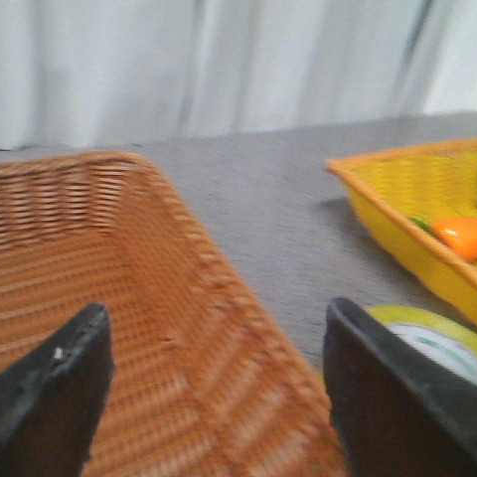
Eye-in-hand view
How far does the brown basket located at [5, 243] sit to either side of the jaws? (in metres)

left by 0.158 m

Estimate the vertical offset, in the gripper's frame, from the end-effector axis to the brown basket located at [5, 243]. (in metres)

down by 0.078 m

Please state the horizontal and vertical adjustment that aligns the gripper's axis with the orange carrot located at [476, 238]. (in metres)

right by 0.223 m, down by 0.090 m

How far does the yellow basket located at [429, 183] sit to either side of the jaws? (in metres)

right by 0.218 m

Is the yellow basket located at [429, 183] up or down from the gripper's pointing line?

down

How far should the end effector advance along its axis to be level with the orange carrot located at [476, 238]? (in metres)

~0.285 m

